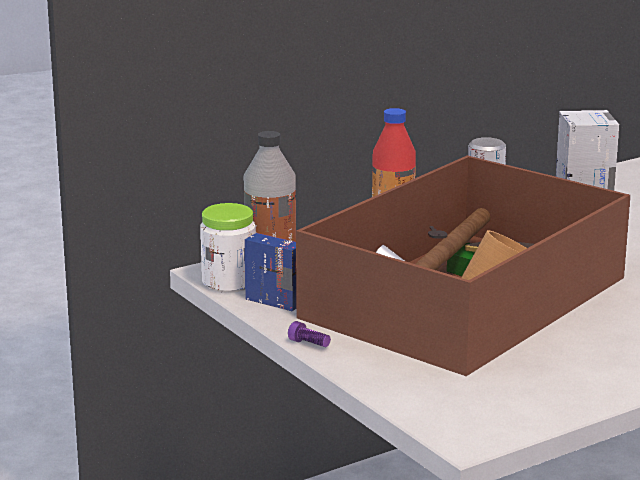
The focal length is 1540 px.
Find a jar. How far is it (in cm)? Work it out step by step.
Pixel: (225, 246)
Edge pixels: (227, 203), (227, 292)
Span in the image = 292 - 203 = 89 px
Real span ~ 11.8 cm
Distance from the camera = focal length * real span / span in the image = 1540 * 11.8 / 89 = 204.2 cm
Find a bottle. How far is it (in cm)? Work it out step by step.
Pixel: (271, 189)
Edge pixels: (270, 131), (270, 235)
Span in the image = 235 - 131 = 104 px
Real span ~ 13.9 cm
Distance from the camera = focal length * real span / span in the image = 1540 * 13.9 / 104 = 205.8 cm
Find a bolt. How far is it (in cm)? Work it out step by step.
Pixel: (307, 334)
Edge pixels: (288, 328), (329, 342)
Span in the image = sqrt((329 - 288)**2 + (342 - 328)**2) = 43 px
Real span ~ 5.5 cm
Distance from the camera = focal length * real span / span in the image = 1540 * 5.5 / 43 = 197.0 cm
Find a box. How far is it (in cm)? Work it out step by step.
Pixel: (270, 271)
Edge pixels: (269, 236), (270, 305)
Span in the image = sqrt((270 - 269)**2 + (305 - 236)**2) = 69 px
Real span ~ 9.1 cm
Distance from the camera = focal length * real span / span in the image = 1540 * 9.1 / 69 = 203.1 cm
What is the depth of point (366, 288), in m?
1.87
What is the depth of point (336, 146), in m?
2.60
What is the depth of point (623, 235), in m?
2.05
